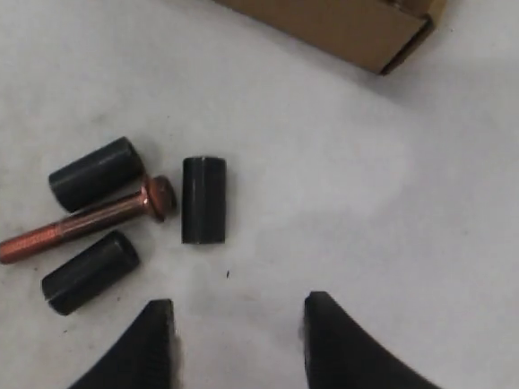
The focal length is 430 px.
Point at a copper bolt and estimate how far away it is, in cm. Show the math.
Pixel: (155, 201)
Opposite edges: (0, 243), (174, 194)
Apparent size = √((174 − 0)² + (243 − 194)²) = 181 px
Physical size ≈ 6.2 cm
Distance from the camera = focal length × physical size / apparent size = 430 × 6.2 / 181 = 14.7 cm
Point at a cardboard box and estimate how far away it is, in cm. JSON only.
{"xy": [374, 33], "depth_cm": 14.1}
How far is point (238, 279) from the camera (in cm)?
16.3
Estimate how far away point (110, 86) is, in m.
0.167
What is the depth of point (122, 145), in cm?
14.6
